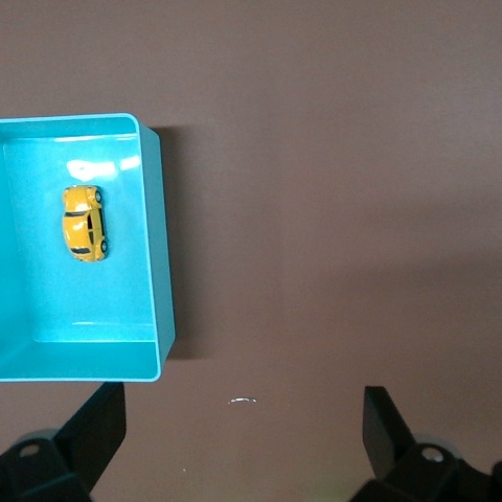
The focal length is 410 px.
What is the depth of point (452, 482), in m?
0.096
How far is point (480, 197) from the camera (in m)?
0.541
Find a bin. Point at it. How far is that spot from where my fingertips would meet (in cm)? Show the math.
Where the fingertips would meet: pixel (245, 408), depth ≈ 16.4 cm
Bin: pixel (159, 251), depth ≈ 52.9 cm
Ahead = object depth - fingertip depth = 52.9 - 16.4 = 36.5 cm
Right of the fingertips ≈ -13.5 cm
Down from the fingertips ≈ -6.7 cm
Total distance = √(ahead² + right² + down²) = √(36.5² + (-13.5)² + (-6.7)²) = 39.5 cm
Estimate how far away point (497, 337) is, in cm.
57.8
